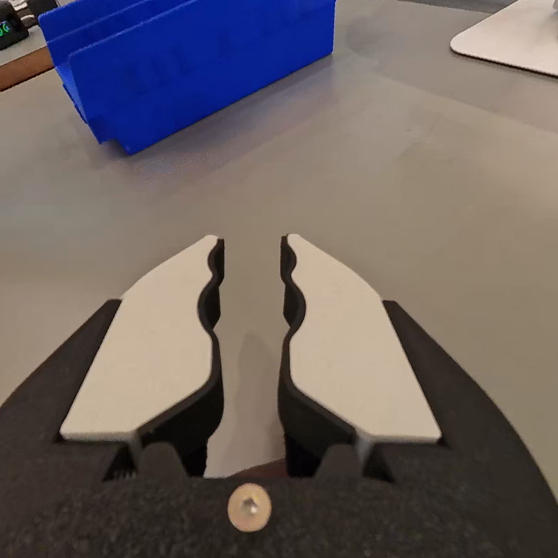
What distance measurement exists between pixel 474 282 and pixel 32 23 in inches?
37.95

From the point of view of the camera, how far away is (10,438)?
5.9 centimetres

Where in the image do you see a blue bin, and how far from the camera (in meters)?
(198,51), 0.312 meters

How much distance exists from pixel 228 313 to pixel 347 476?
0.16 metres

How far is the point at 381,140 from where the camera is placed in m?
0.29

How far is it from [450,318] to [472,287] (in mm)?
23

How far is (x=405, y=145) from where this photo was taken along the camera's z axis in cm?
28.0

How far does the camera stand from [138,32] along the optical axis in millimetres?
273

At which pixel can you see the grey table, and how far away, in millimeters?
(379, 209), 244 millimeters

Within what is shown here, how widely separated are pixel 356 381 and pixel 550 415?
5.23 inches

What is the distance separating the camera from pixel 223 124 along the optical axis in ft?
1.15

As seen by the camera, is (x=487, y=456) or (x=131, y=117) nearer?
(x=487, y=456)

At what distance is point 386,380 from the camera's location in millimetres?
75

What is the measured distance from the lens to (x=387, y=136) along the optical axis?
29.1 cm

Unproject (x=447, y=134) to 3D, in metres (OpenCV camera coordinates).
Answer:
(0.131, -0.115, 0.280)

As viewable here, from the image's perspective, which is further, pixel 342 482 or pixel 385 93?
pixel 385 93

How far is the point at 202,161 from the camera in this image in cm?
31.9

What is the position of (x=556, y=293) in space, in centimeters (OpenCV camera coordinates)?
(14.0, 0.6, 18.9)
